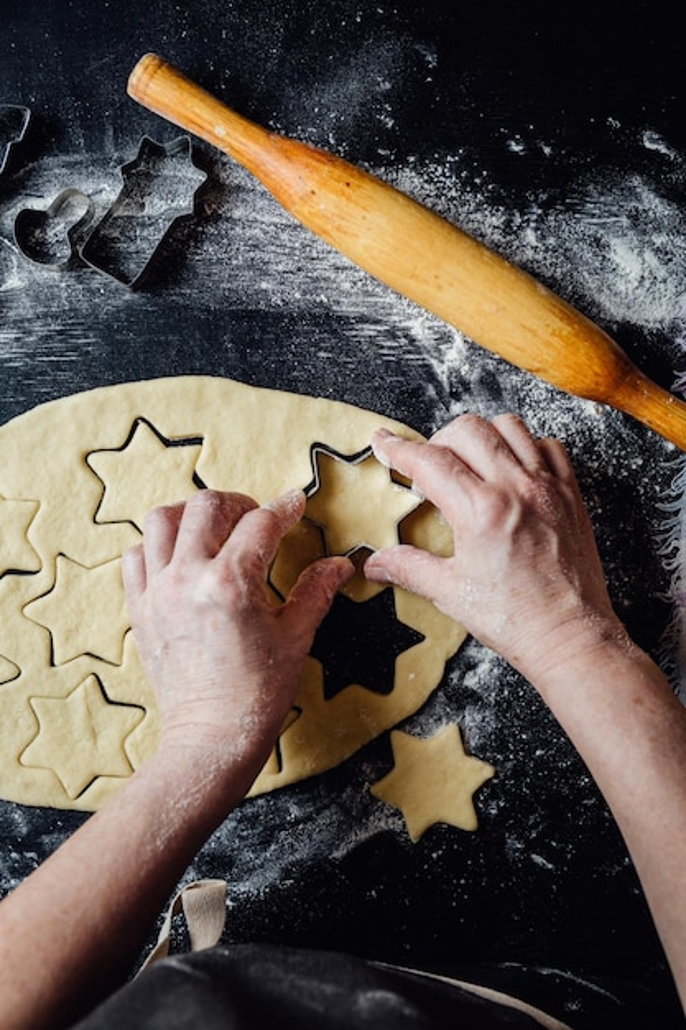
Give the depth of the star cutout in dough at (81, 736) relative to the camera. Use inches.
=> 20.6 inches.
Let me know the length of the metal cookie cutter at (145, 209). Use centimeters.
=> 6.1 centimeters.
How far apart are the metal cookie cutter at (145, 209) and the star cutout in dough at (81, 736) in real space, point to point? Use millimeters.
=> 200 millimeters.
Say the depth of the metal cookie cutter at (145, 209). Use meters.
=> 0.541 meters.
